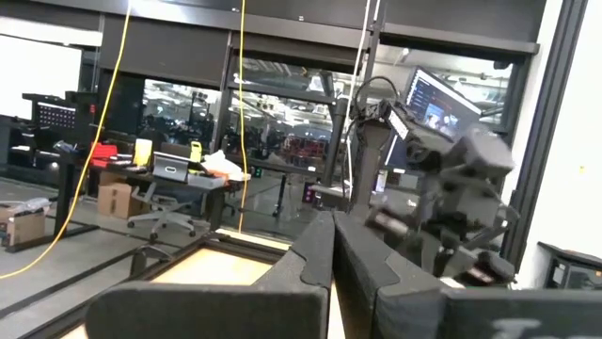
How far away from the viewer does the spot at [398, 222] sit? around 39.5 cm
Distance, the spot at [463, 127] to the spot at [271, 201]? around 252.9 cm
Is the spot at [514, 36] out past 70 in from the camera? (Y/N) Y
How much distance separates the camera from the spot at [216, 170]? around 224.2 cm
